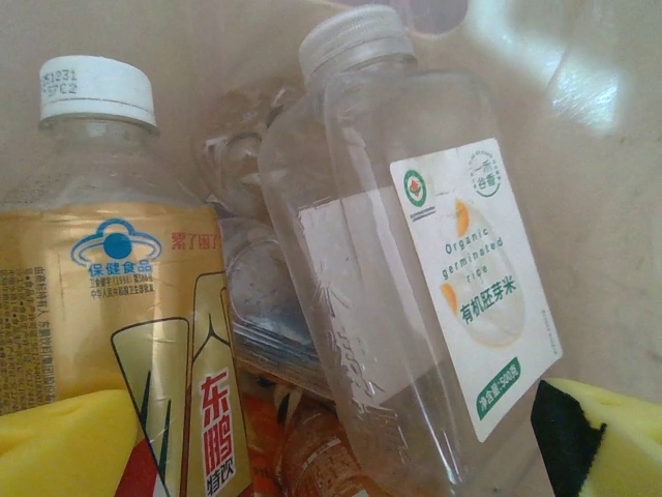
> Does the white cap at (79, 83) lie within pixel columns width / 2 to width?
no
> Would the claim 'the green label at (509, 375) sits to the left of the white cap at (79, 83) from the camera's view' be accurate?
no
